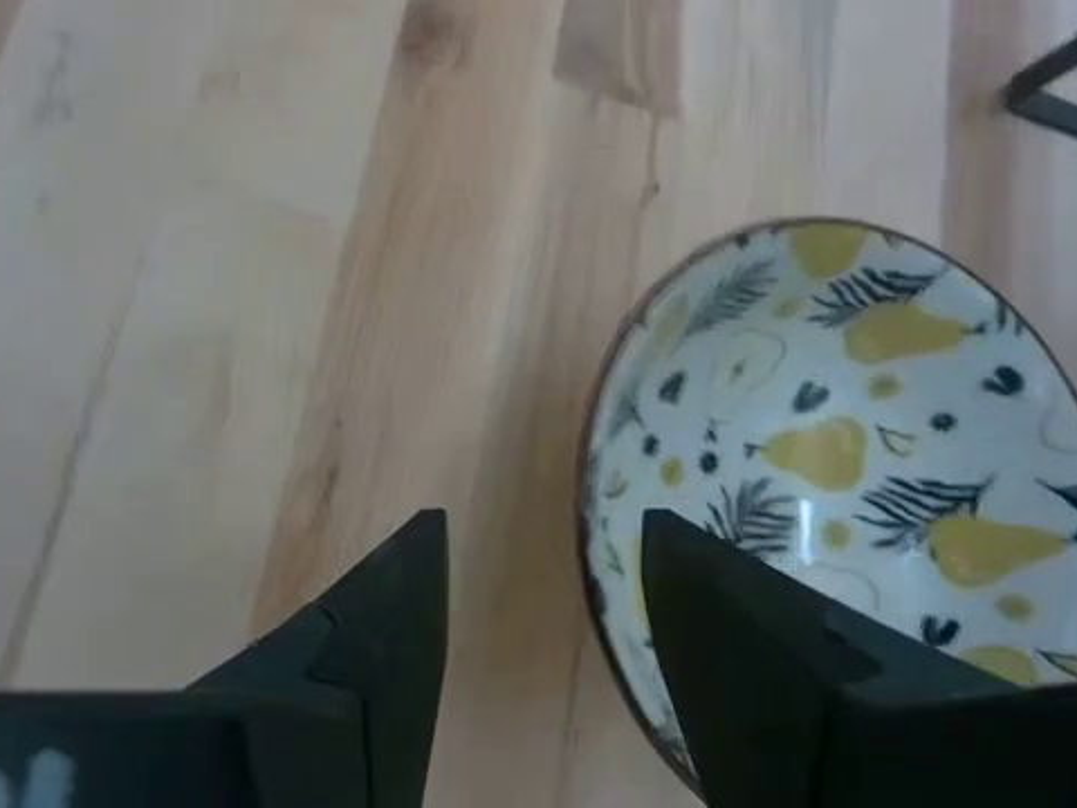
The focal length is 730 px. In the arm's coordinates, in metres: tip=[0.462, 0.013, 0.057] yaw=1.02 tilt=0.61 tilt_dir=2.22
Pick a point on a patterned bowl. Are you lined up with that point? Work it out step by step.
Patterned bowl: at (840, 411)
Where the gripper would land, going straight down: (453, 540)
Offset right in the picture ≈ 0.093 m
Offset up in the picture ≈ 0.031 m
Picture right, in the arm's axes = (cos(yaw), sin(yaw)) = (cos(1.02), sin(1.02)) = (0.523, 0.852)
Picture up, in the arm's axes = (-sin(yaw), cos(yaw)) = (-0.852, 0.523)
Move = offset right × picture right + offset up × picture up = 0.093 × (0.523, 0.852) + 0.031 × (-0.852, 0.523) = (0.022, 0.095) m
New position = tip + move = (0.462, 0.013) + (0.022, 0.095) = (0.484, 0.108) m
Distance to move = √(0.022² + 0.095²) = 0.098 m
Lined up (within 0.02 m)? 0.098 ≥ 0.02, so no
